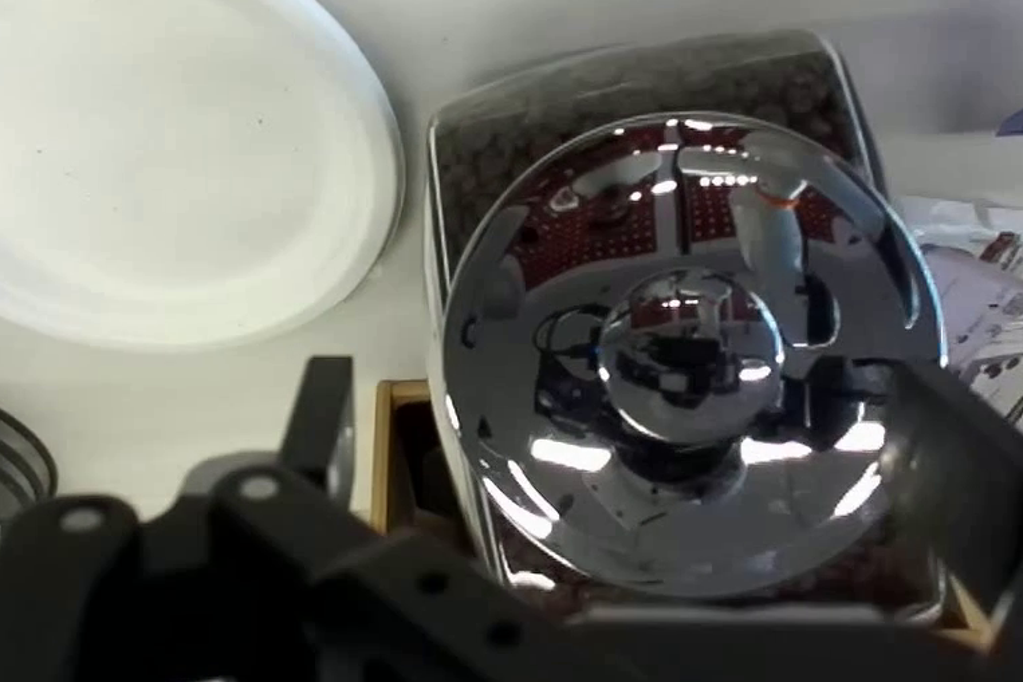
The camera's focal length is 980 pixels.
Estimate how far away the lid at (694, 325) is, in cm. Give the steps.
True size ≈ 12.8 cm
Edges: (601, 578), (770, 124)
Size in pixels = √((770 - 601)² + (578 - 124)²) = 484 px
Depth = focal length · true size / size in pixels = 980 · 12.8 / 484 = 25.9 cm
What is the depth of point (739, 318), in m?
0.256
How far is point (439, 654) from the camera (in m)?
0.082
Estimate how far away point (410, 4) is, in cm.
35.6
